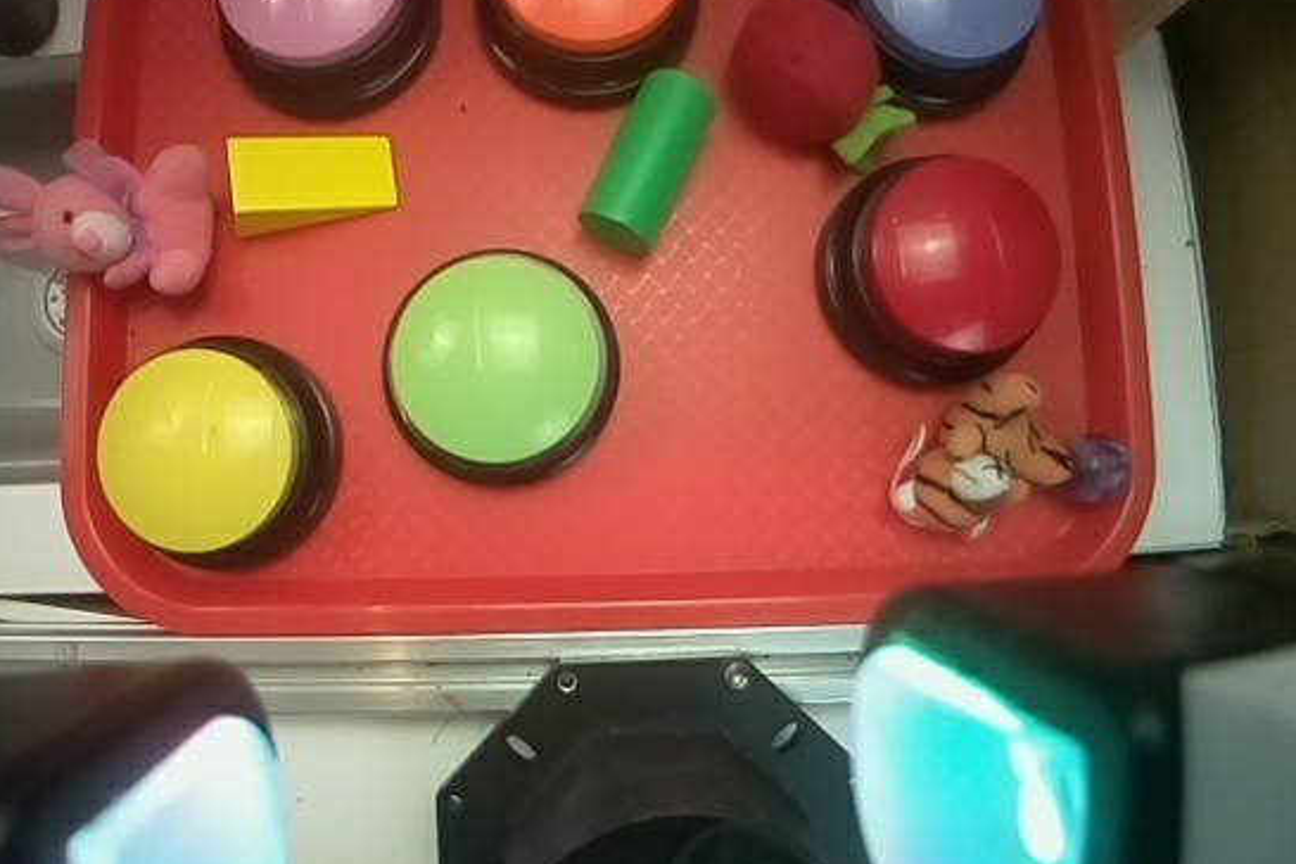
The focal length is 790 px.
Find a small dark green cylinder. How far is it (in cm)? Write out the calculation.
Position in the image: (651, 160)
Edges: (610, 243), (692, 77)
Apparent size = √((692 − 610)² + (243 − 77)²) = 185 px
Actual size ≈ 6.6 cm
Distance = focal length × actual size / apparent size = 790 × 6.6 / 185 = 28.2 cm
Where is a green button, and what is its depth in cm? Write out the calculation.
Position in the image: (502, 357)
Edges: (385, 367), (615, 367)
Apparent size = 615 − 385 = 230 px
Actual size ≈ 8.0 cm
Distance = focal length × actual size / apparent size = 790 × 8.0 / 230 = 27.5 cm
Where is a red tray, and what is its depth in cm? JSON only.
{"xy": [737, 483], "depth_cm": 29.7}
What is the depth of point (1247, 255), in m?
0.305
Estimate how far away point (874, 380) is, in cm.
30.0
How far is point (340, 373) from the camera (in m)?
0.297
